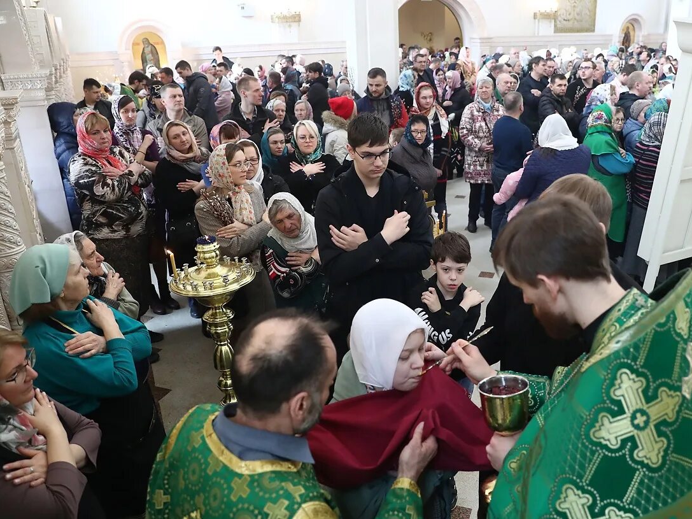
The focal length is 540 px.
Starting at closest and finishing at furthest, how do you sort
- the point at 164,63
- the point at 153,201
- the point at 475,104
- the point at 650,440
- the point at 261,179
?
the point at 650,440 → the point at 261,179 → the point at 153,201 → the point at 475,104 → the point at 164,63

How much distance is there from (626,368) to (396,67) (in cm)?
775

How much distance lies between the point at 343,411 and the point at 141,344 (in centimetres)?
111

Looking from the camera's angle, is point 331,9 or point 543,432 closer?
point 543,432

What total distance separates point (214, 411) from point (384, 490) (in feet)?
1.83

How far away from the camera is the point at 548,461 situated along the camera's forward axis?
1021 millimetres

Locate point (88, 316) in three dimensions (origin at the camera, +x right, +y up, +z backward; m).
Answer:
(-1.03, -0.23, -2.20)

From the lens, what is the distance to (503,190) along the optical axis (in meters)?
4.72

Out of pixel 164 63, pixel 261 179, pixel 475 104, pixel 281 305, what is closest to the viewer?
pixel 281 305

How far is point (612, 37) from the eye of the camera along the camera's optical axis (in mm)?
20036

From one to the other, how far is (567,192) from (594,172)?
9.27 ft

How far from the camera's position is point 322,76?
28.8 feet

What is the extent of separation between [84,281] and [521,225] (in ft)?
5.54

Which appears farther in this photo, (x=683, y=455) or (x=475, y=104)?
(x=475, y=104)

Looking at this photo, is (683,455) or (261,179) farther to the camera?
(261,179)

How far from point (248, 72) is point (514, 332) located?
928 cm

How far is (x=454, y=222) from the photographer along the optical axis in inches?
260

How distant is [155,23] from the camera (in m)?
18.0

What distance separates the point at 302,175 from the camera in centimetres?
418

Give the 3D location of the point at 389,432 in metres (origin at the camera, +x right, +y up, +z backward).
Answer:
(0.13, -0.50, -1.57)

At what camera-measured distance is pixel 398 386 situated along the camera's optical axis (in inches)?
65.3

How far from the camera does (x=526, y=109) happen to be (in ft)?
23.5

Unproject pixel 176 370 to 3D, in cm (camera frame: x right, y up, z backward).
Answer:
(-118, -78, -381)
